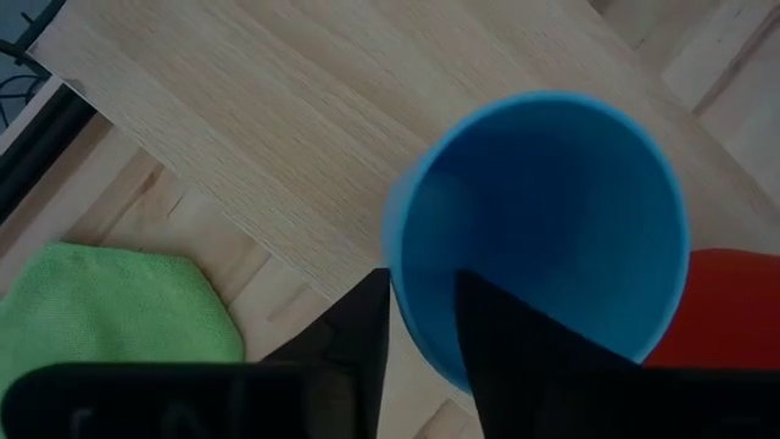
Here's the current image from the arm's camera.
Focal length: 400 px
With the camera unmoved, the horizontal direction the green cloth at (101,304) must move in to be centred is right.
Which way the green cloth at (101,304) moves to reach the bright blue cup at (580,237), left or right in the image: right.
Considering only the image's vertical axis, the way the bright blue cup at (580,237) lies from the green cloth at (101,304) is up.
